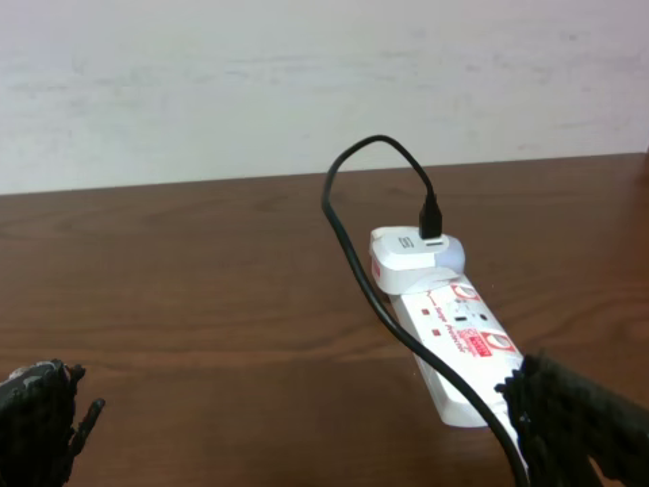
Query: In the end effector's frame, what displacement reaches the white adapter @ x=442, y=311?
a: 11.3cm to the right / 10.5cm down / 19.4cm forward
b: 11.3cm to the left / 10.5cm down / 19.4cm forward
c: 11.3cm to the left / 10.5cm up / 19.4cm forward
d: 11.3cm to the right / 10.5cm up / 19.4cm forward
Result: a
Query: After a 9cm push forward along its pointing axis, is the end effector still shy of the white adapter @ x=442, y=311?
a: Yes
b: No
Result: a
